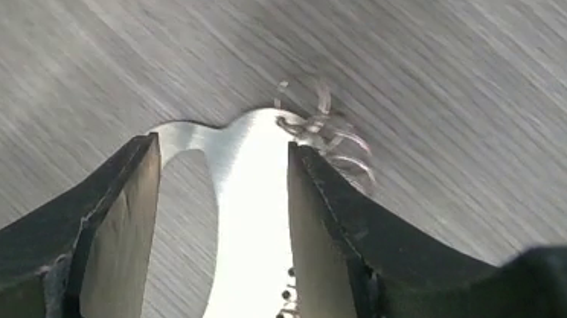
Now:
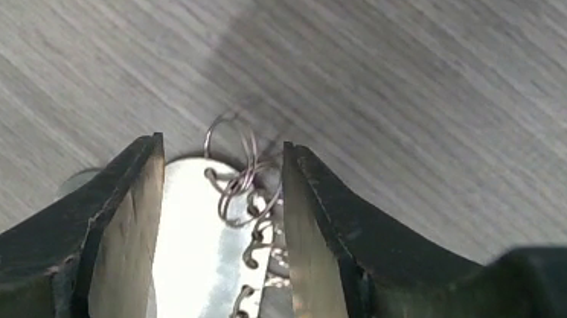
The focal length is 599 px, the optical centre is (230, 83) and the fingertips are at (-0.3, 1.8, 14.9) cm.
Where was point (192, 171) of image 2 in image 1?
[265, 119]
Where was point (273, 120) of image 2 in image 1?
[335, 77]
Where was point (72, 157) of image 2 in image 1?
[154, 110]
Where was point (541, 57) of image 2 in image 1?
[545, 29]
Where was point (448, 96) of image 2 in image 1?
[476, 58]
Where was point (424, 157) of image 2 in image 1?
[456, 108]
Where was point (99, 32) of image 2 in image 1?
[194, 3]
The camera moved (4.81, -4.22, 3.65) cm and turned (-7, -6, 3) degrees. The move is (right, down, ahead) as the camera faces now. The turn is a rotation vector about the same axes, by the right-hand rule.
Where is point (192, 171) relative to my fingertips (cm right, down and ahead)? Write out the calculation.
Same point in image 1: (265, 119)
Lens distortion: small
Without the rotation = (265, 119) rotated by (7, 6, -3) degrees = (329, 42)
Parallax in x = 329 - 192 = 137 px
Pixels from centre = 329 - 230 = 99 px
Depth = (focal length × move right - pixels from centre × move ahead) / parallax = (599 × 4.81 - 99 × 3.65) / 137 = (2881.19 - 361.35) / 137 = 2519.84 / 137 = 18.4 cm
Right of the camera = (x - centre x) × depth / focal length = (192 - 230) × 18.4 / 599 = -1.2 cm
Down from the camera = (y - centre y) × depth / focal length = (171 - 83) × 18.4 / 599 = 2.7 cm
From the fingertips = (right, down, depth) - fingertips = (-1.2, 2.7, 18.4) - (-0.3, 1.8, 14.9) = (-0.9, 0.9, 3.5) cm
Between the fingers? no
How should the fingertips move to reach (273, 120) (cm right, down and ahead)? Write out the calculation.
Same point in image 1: (335, 77)
Lens distortion: small
Without the rotation = (335, 77) rotated by (7, 6, -3) degrees = (400, -5)
Parallax in x = 400 - 273 = 127 px
Pixels from centre = 400 - 230 = 170 px
Depth = (focal length × move right - pixels from centre × move ahead) / parallax = (599 × 4.81 - 170 × 3.65) / 127 = (2881.19 - 620.5) / 127 = 2260.69 / 127 = 17.8 cm
Right of the camera = (x - centre x) × depth / focal length = (273 - 230) × 17.8 / 599 = 1.3 cm
Down from the camera = (y - centre y) × depth / focal length = (120 - 83) × 17.8 / 599 = 1.1 cm
From the fingertips = (right, down, depth) - fingertips = (1.3, 1.1, 17.8) - (-0.3, 1.8, 14.9) = (1.6, -0.7, 2.9) cm
Between the fingers? no
